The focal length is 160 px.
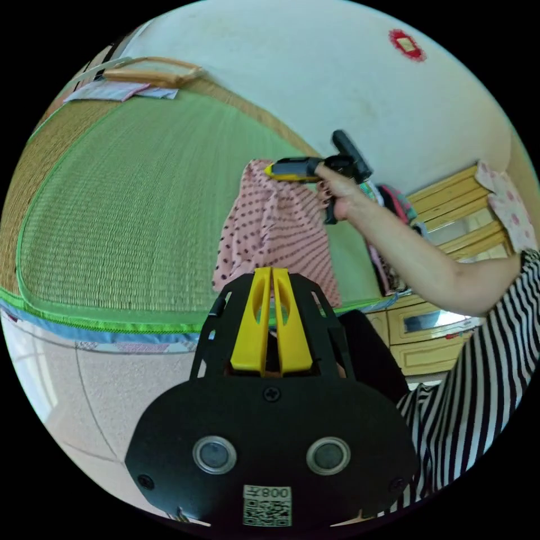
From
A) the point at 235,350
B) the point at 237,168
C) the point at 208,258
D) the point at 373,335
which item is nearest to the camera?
the point at 235,350

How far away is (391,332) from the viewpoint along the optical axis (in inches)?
63.36

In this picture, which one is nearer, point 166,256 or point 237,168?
point 166,256

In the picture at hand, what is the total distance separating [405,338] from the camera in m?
1.47

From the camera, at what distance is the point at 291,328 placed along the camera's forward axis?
7.9 centimetres

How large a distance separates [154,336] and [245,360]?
0.21 m

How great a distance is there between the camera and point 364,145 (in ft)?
3.04

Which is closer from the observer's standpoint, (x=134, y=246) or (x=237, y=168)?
(x=134, y=246)

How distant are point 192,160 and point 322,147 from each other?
1.19 m

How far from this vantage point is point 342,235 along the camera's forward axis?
2.369ft

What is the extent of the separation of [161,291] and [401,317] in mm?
2373

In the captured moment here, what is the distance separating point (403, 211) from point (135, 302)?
1.94m

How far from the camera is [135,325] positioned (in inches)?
6.22

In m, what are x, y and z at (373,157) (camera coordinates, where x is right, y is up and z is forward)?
(0.932, 1.075, 1.021)

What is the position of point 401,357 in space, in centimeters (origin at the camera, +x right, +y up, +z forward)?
(166.5, -104.9, 144.1)

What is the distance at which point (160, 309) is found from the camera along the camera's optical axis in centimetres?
18.6

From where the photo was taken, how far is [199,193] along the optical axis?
0.29 metres

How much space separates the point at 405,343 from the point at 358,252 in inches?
65.80

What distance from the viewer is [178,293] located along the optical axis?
0.690 feet

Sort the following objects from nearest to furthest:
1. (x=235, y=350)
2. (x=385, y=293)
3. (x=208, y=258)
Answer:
(x=235, y=350)
(x=208, y=258)
(x=385, y=293)

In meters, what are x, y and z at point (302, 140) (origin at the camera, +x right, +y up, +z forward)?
(0.227, 0.978, 0.891)

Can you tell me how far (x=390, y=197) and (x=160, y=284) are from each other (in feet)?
6.25

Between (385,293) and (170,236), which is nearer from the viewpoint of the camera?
(170,236)
